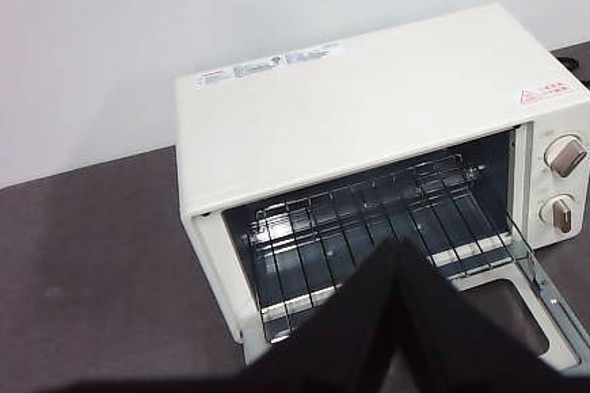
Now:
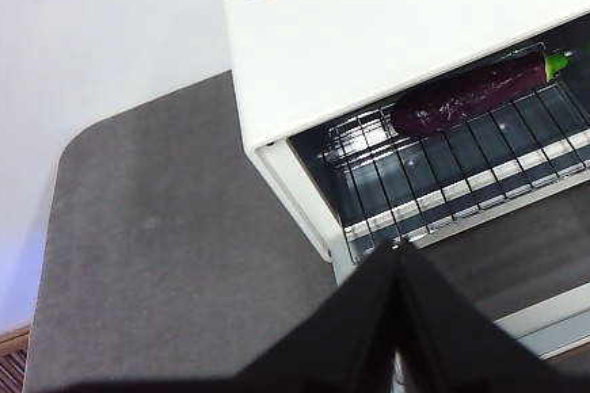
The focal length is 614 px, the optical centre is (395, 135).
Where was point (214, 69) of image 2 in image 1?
[142, 147]
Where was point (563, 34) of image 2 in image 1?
[478, 149]
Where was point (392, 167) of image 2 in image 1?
[314, 254]
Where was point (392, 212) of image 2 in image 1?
[311, 296]
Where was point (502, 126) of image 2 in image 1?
[420, 226]
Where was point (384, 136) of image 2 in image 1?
[309, 224]
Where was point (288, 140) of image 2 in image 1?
[222, 213]
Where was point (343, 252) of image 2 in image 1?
[256, 333]
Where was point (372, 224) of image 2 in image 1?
[289, 307]
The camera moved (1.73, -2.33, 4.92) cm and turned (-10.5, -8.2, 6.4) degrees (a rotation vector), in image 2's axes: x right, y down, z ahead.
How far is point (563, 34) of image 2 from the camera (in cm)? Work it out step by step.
Match in image 1: (478, 149)
Lens distortion: small
Without the rotation = (478, 149) rotated by (10.5, 8.2, -6.4) degrees = (566, 19)
Disparity in y = 19 - 34 = -15 px
Pixels from centre = 19 - 135 = -116 px
Depth = (focal length * move down - pixels from centre * move ahead) / disparity = (614 * (-2.33) - (-116) * 4.92) / (-15) = (-1430.62 - (-570.72)) / (-15) = -859.9 / (-15) = 57.3 cm
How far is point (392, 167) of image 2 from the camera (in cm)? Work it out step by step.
Match in image 1: (314, 254)
Lens distortion: small
Without the rotation = (314, 254) rotated by (10.5, 8.2, -6.4) degrees = (410, 143)
Disparity in y = 143 - 167 = -24 px
Pixels from centre = 143 - 135 = 8 px
Depth = (focal length * move down - pixels from centre * move ahead) / disparity = (614 * (-2.33) - 8 * 4.92) / (-24) = (-1430.62 - 39.36) / (-24) = -1469.98 / (-24) = 61.2 cm
